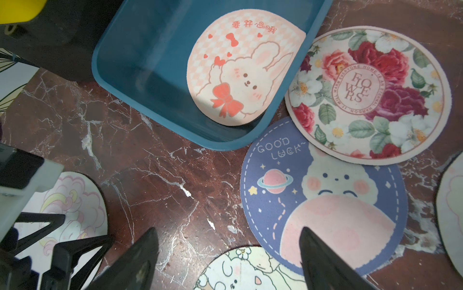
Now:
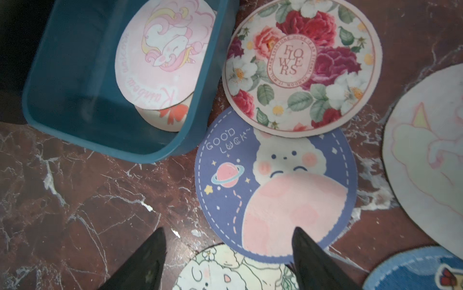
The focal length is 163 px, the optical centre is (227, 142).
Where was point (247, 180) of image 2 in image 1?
[294, 191]
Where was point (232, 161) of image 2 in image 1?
[281, 169]
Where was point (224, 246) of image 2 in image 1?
[260, 248]
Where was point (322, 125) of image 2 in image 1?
[380, 158]
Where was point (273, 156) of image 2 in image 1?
[325, 175]
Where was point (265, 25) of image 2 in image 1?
[336, 48]
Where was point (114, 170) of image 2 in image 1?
[157, 148]
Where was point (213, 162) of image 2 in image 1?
[262, 166]
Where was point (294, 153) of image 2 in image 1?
[346, 177]
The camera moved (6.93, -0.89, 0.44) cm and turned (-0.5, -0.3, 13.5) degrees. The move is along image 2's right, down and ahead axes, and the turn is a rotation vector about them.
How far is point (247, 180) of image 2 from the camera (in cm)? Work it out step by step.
Same point in image 1: (294, 191)
Lens distortion: small
With the camera's turn undone = (294, 191) rotated by (0.5, 0.3, -13.5) degrees = (304, 173)
Parallax in x = 304 - 247 = 57 px
Pixels from centre = 304 - 227 = 77 px
Depth = (focal length * move right - pixels from centre * move ahead) / parallax = (163 * 6.93 - 77 * 0.44) / 57 = (1129.59 - 33.88) / 57 = 1095.71 / 57 = 19.2 cm
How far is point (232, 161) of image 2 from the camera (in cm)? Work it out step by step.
Same point in image 1: (281, 169)
Lens distortion: small
With the camera's turn undone = (281, 169) rotated by (0.5, 0.3, -13.5) degrees = (287, 154)
Parallax in x = 287 - 232 = 55 px
Pixels from centre = 287 - 227 = 60 px
Depth = (focal length * move right - pixels from centre * move ahead) / parallax = (163 * 6.93 - 60 * 0.44) / 55 = (1129.59 - 26.4) / 55 = 1103.19 / 55 = 20.1 cm
